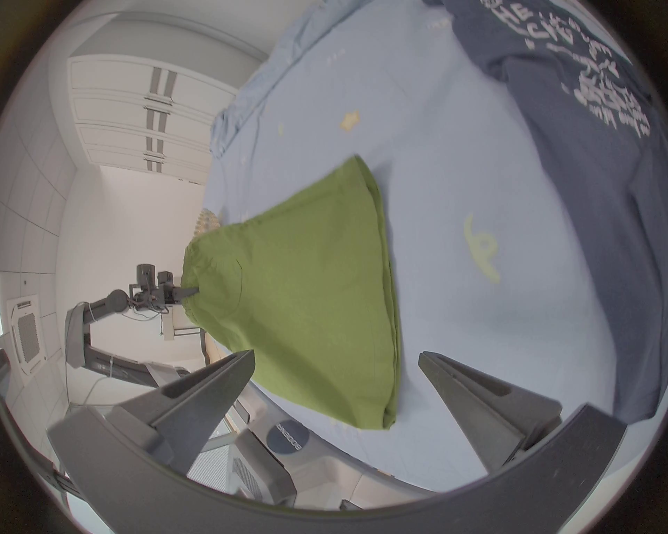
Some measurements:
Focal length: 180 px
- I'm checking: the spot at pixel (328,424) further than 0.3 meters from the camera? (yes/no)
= no
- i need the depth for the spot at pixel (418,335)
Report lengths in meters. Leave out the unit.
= 0.138
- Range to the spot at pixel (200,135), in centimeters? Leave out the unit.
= 114.2
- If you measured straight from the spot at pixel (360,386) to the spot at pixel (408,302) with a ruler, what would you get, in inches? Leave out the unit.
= 4.2
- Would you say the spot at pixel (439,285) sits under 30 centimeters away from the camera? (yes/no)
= yes
